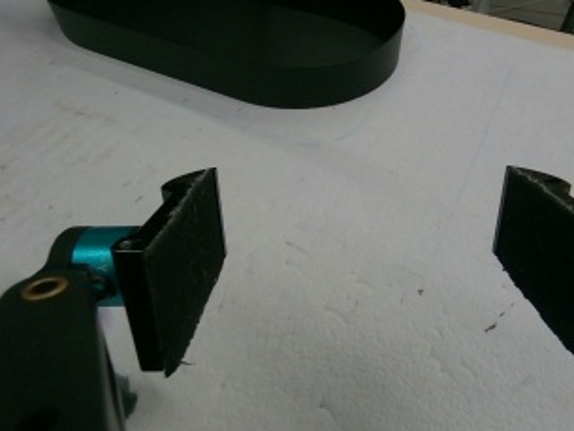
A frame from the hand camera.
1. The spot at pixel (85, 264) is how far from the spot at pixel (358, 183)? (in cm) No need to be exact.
roughly 16 cm
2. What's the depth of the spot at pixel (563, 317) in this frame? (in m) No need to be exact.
roughly 0.08 m
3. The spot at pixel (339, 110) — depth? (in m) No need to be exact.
roughly 0.26 m
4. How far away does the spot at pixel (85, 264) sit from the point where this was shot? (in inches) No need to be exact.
roughly 3 in
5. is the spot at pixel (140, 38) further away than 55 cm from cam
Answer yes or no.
no
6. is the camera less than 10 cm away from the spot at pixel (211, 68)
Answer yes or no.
no
